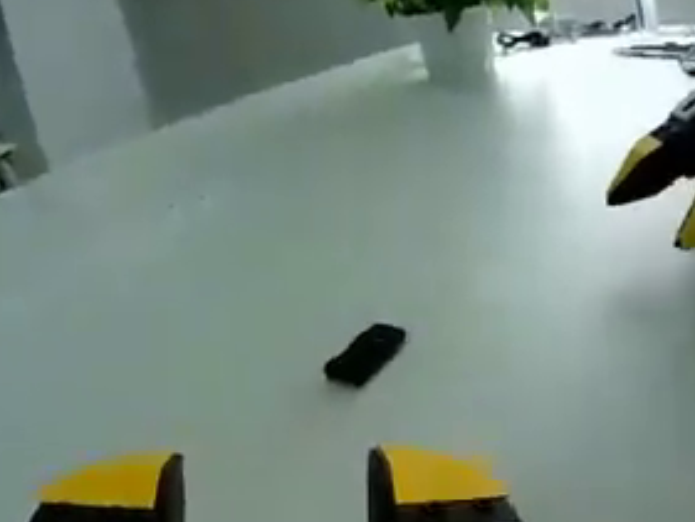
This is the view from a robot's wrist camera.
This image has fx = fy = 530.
> Depth of the point at (649, 337) from the viewer? Tell me briefly.
Approximately 218 mm.
> Which one is farther, camera-wise: the point at (149, 315) or the point at (87, 90)? Tell me briefly.
the point at (87, 90)
> Work out which of the point at (283, 45) and the point at (248, 300) is closer to the camera. Answer in a sentence.
I'd say the point at (248, 300).
> Camera distance of the point at (80, 72)? Answer in a sentence.
It's 2259 mm away.
> Where along the depth axis is the point at (676, 70), counting from the camera? Tell me briefly.
Approximately 721 mm.
